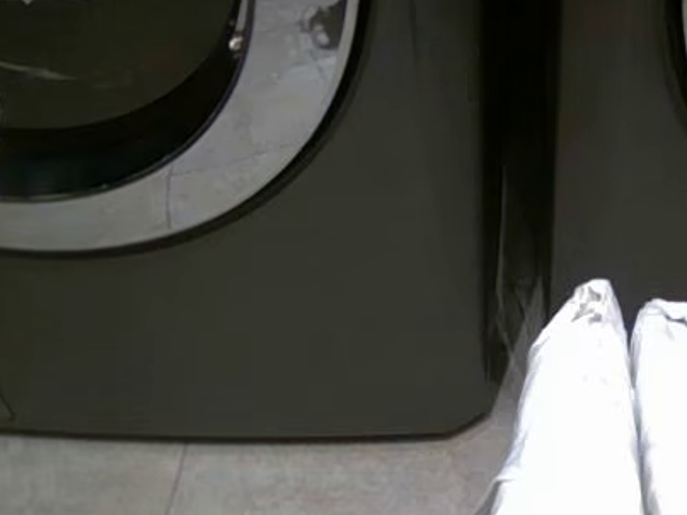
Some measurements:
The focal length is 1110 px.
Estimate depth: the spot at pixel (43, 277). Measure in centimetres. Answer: approximately 94.8 centimetres
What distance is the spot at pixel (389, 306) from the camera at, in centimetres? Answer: approximately 94.7 centimetres
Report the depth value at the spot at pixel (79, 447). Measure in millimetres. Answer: approximately 1151 millimetres
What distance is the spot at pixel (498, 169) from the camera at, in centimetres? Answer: approximately 87.9 centimetres
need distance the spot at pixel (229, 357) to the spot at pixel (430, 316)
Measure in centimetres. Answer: approximately 18.8 centimetres
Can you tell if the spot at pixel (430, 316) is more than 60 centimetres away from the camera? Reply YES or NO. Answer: YES
